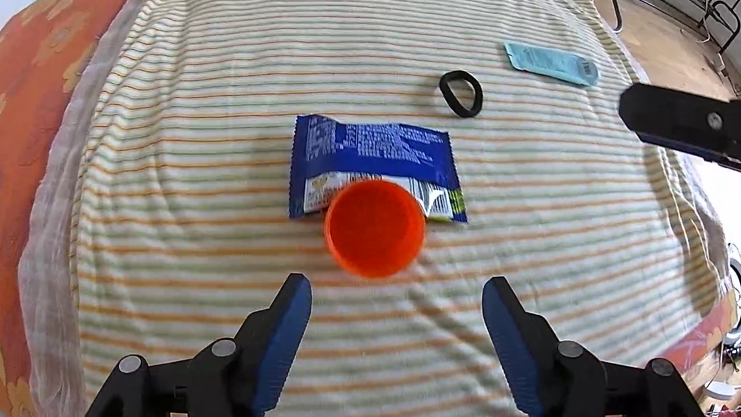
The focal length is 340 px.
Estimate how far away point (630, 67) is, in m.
0.33
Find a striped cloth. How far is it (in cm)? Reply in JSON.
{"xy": [186, 241], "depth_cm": 15.9}
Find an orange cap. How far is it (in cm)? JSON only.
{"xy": [376, 223], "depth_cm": 15.5}
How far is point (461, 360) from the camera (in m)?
0.16
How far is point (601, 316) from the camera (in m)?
0.18
